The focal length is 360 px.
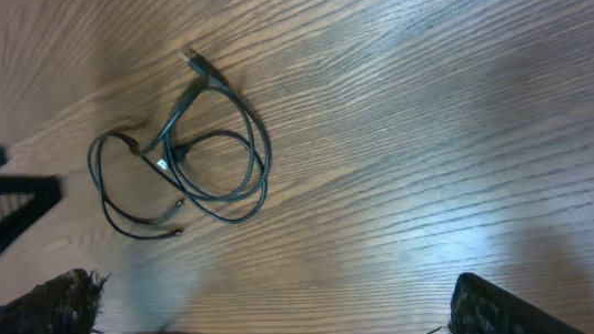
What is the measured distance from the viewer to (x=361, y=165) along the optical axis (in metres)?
0.303

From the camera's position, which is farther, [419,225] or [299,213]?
[299,213]

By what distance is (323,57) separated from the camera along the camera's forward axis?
27.9 centimetres

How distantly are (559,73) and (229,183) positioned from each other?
0.282m

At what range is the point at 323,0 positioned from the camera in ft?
0.860

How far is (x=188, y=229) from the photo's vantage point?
1.393 ft

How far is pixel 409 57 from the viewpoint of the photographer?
0.838 ft

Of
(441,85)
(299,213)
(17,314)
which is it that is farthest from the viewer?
(299,213)

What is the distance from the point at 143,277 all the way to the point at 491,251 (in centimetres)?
44.1

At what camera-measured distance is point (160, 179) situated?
41.0 cm

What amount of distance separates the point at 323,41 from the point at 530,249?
21.9cm

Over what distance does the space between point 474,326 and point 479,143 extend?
19.9 centimetres

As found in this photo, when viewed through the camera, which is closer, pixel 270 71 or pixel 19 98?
pixel 270 71

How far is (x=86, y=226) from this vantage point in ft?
1.699

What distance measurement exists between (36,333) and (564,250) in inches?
12.35

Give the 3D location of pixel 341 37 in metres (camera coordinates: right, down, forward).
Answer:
(0.033, -0.097, 0.268)

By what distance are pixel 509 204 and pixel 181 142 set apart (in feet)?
0.984

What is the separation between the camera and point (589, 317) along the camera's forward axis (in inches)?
10.98

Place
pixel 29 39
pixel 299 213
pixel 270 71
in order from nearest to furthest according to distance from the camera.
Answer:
pixel 270 71
pixel 299 213
pixel 29 39

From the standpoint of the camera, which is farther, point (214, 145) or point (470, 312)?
point (214, 145)

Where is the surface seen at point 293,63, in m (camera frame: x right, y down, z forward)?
(-0.003, -0.084, 0.291)

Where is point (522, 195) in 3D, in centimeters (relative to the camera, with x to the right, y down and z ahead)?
(16.0, 2.0, 26.3)

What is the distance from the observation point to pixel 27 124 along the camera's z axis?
478 millimetres
